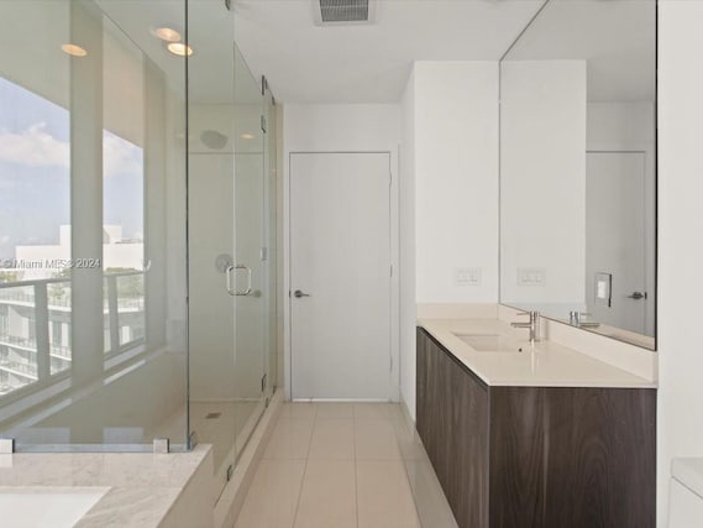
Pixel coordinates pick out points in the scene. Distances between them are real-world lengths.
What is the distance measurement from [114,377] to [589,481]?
169cm

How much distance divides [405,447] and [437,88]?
2.39 meters

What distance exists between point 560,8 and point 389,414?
2.92m

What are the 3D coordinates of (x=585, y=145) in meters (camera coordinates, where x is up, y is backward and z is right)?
(0.51, -1.95, 1.00)

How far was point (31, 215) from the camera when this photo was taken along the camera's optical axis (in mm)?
1592

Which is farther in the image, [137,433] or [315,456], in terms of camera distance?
[315,456]

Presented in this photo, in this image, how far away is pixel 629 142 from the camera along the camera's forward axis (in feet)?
5.32

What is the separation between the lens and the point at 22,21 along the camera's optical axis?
161 cm

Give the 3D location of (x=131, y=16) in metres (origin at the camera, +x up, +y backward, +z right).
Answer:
(0.93, -1.65, -0.82)

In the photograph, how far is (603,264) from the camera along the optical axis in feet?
5.93

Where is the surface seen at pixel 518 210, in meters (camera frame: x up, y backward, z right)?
(0.31, -2.67, 0.98)

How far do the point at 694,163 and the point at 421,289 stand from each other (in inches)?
71.2

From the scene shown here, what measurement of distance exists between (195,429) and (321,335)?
2.23 m

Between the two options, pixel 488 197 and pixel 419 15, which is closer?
pixel 419 15

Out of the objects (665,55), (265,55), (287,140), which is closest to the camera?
(665,55)

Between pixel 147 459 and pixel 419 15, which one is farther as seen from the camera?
pixel 419 15

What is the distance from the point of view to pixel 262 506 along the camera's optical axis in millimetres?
2274

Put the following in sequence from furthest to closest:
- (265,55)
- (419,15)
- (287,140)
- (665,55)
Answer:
(287,140)
(265,55)
(419,15)
(665,55)

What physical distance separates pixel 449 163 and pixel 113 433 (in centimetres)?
239

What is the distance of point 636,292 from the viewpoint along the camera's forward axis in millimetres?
1591

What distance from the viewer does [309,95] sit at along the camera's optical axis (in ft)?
12.1

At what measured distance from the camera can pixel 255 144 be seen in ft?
10.1

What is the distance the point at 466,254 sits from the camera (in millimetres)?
2981
